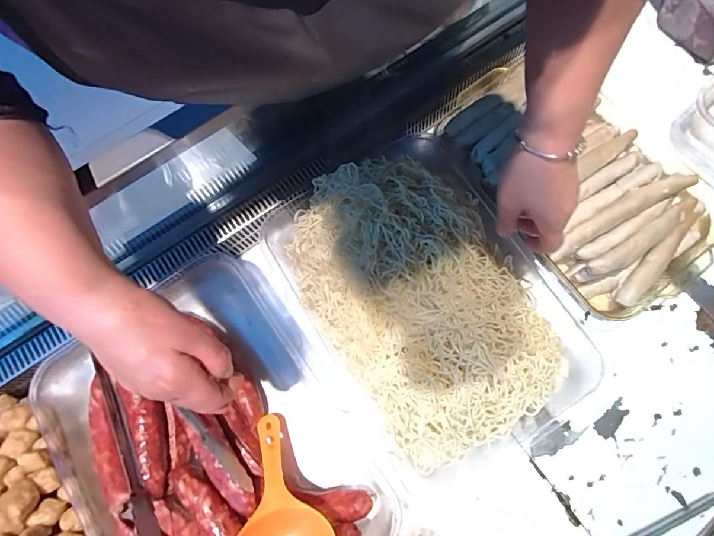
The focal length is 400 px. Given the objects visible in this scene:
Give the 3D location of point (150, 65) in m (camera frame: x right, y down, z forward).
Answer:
(-0.110, -0.110, 0.233)

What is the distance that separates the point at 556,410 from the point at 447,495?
0.568 feet

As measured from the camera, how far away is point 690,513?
437mm

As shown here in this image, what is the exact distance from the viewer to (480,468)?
1.609ft

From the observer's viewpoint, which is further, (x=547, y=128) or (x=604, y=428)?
(x=604, y=428)

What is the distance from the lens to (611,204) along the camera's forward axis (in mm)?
501

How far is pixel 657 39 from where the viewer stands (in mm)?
620

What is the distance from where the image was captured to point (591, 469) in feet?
1.535

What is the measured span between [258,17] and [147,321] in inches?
9.50

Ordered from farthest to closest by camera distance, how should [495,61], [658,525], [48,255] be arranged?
[495,61]
[658,525]
[48,255]

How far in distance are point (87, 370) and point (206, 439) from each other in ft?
0.772

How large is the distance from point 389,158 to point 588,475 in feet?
1.574

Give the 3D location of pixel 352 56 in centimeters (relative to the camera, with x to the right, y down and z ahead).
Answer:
(-0.1, -11.6, 22.3)

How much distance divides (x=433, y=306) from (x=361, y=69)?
0.923ft

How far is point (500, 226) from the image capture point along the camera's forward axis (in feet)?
1.388

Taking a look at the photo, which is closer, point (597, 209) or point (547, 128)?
point (547, 128)

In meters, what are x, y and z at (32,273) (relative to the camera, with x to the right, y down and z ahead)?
(-0.227, 0.004, 0.314)

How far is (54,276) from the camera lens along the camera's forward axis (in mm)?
315

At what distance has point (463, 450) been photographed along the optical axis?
47.5 centimetres

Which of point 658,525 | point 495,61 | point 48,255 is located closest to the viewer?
point 48,255

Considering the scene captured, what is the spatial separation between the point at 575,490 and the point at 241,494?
393mm

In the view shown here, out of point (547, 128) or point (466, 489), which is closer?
point (547, 128)

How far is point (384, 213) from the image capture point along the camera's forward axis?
47.4 cm
